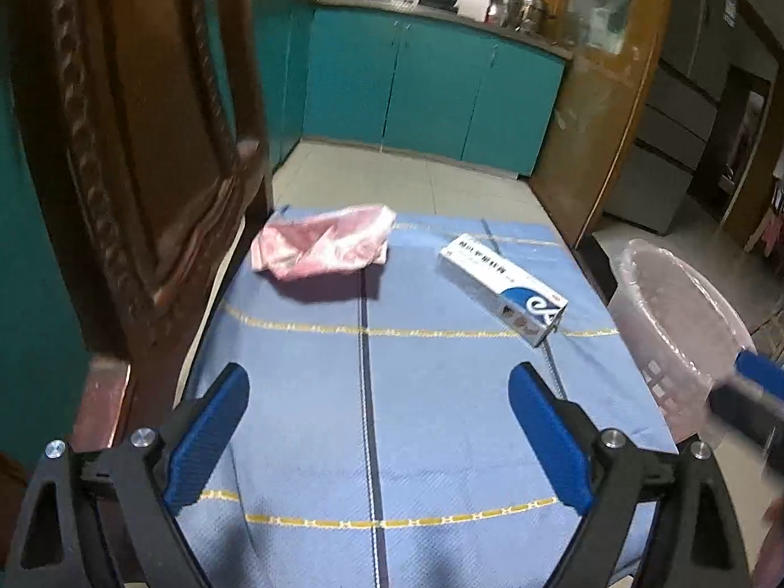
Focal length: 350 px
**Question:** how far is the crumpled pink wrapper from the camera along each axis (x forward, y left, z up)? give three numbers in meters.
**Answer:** (0.307, 0.045, 0.028)

